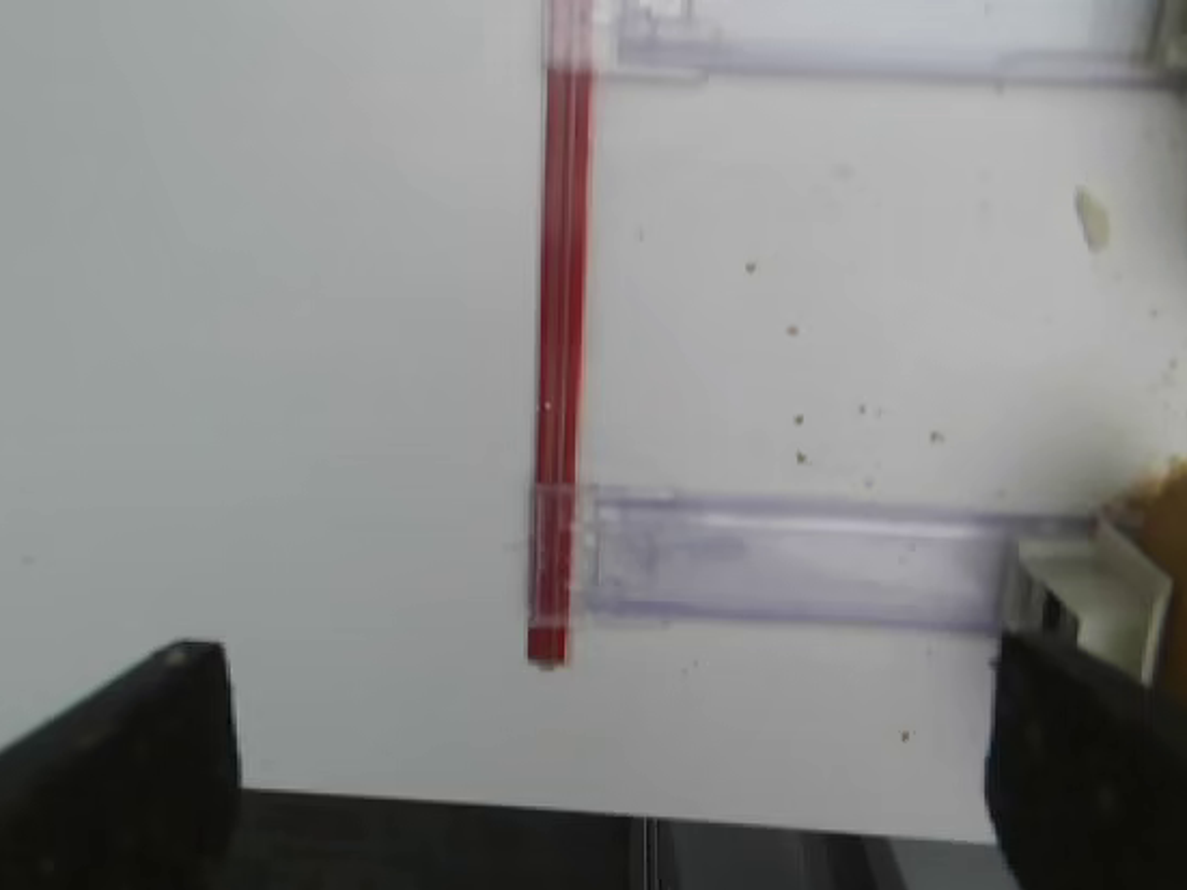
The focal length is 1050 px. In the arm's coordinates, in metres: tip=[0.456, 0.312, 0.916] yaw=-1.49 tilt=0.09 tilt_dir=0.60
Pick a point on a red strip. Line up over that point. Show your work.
Red strip: pixel (569, 85)
Going straight down, the gripper lands at: (632, 405)
Offset right in the image ≈ -0.015 m
Offset up in the image ≈ 0.075 m
Image right, in the arm's axes = (cos(yaw), sin(yaw)) = (cos(-1.49), sin(-1.49)) = (0.081, -0.997)
Image up, in the arm's axes = (-sin(yaw), cos(yaw)) = (0.997, 0.081)
Move = offset right × image right + offset up × image up = -0.015 × (0.081, -0.997) + 0.075 × (0.997, 0.081) = (0.074, 0.021) m
New position = tip + move = (0.456, 0.312) + (0.074, 0.021) = (0.530, 0.333) m
Length of the move = √(0.074² + 0.021²) = 0.077 m
Lined up before moving (within 0.02 m)? 0.077 ≥ 0.02, so no
